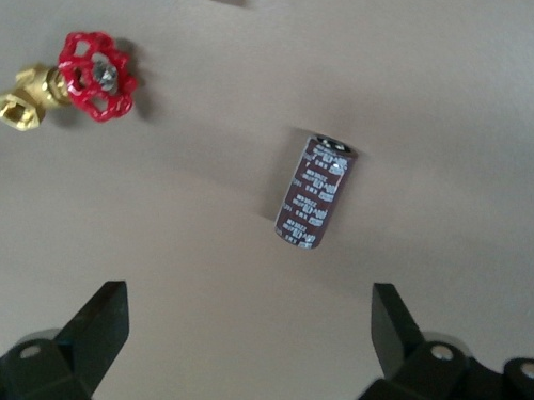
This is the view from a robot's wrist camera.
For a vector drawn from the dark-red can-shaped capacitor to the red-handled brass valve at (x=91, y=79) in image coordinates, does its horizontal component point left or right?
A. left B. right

A

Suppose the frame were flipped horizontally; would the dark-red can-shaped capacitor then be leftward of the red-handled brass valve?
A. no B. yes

B

